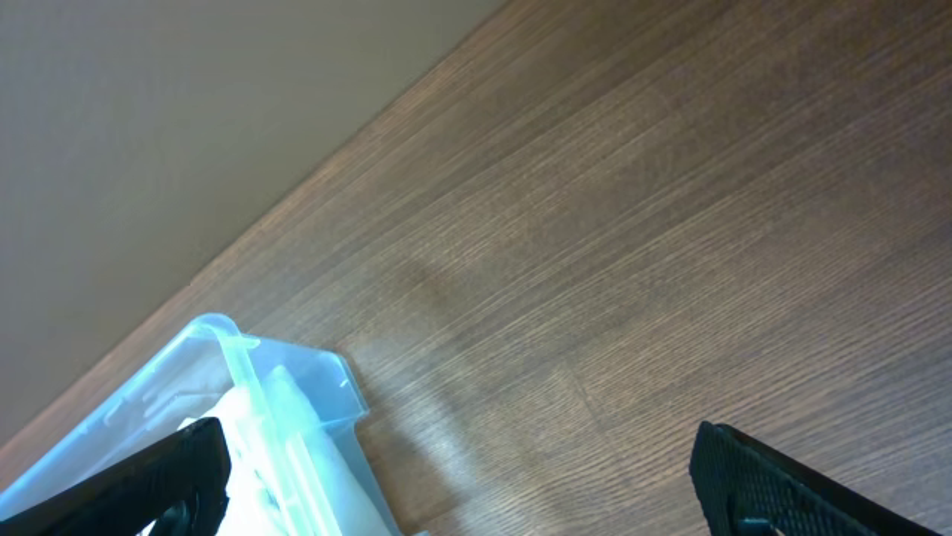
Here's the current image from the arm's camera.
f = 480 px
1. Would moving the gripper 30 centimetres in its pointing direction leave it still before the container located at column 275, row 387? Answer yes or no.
no
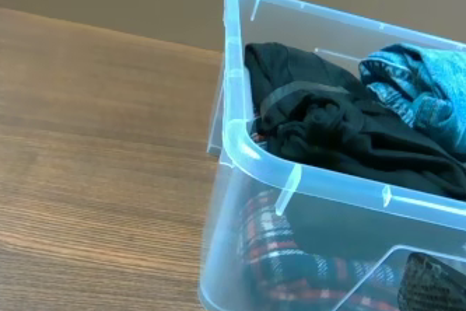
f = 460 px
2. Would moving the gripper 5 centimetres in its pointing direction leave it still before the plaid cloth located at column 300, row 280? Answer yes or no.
yes
